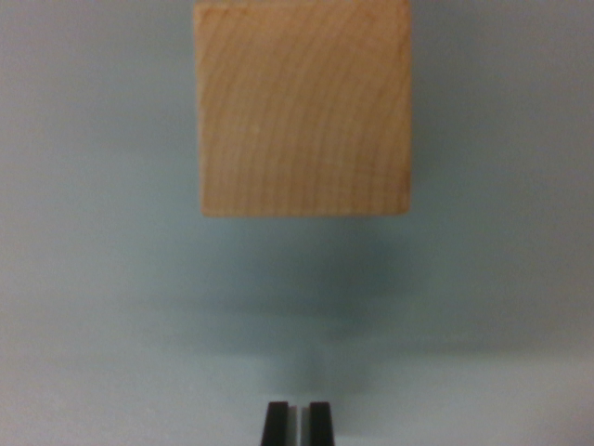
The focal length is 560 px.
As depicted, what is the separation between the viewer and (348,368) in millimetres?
162

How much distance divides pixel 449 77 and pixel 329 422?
0.097 metres

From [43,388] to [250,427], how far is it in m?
0.059

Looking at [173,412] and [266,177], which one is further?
[173,412]

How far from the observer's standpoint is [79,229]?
0.159 m

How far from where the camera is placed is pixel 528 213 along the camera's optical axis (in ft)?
0.527

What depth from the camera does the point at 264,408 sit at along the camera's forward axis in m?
0.162

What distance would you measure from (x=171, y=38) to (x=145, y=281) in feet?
0.220

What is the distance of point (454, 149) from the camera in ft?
0.522

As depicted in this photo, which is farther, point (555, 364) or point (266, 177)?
point (555, 364)

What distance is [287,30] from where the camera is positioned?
0.371 ft

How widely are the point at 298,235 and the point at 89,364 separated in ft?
0.227

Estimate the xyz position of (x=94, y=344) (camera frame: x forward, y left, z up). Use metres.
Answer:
(0.161, 0.058, -0.032)

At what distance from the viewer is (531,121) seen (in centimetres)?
15.9

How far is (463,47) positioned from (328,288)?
0.076m

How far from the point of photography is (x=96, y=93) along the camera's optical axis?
15.7 centimetres

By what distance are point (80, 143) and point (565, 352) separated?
0.148 m

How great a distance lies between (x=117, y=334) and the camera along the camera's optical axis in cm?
16.0

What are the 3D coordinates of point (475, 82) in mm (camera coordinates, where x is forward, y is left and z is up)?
(158, -48, 41)

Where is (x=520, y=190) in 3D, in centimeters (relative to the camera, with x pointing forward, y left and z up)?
(16.0, -6.2, 1.1)

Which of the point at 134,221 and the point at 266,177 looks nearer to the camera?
the point at 266,177
